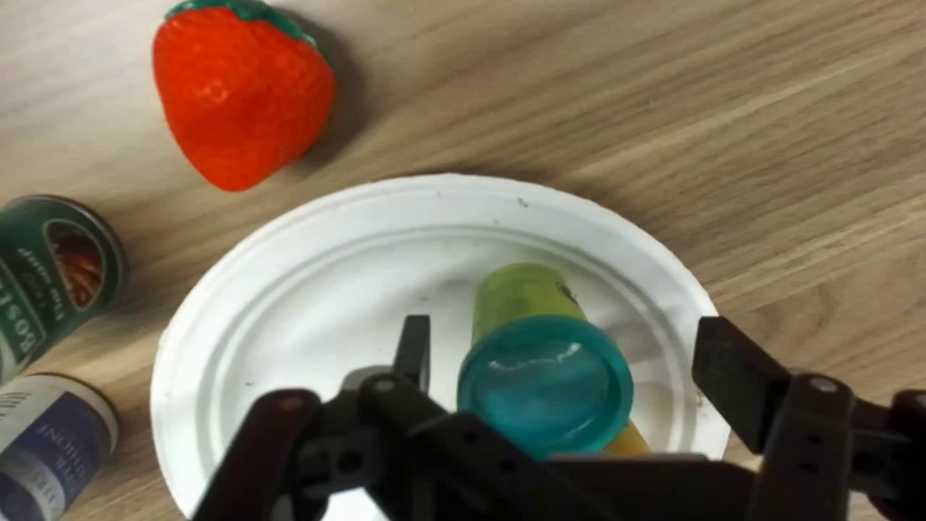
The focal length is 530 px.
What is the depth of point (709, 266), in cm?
20.0
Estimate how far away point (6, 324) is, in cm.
13.6
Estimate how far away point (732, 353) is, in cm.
13.8
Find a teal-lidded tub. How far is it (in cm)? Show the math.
Pixel: (545, 383)
Endpoints: (462, 365), (623, 355)
Size in pixels = √((623 - 462)² + (365 - 355)²) = 161 px
Real size ≈ 4.4 cm
Depth = focal length · real size / size in pixels = 530 · 4.4 / 161 = 14.5 cm
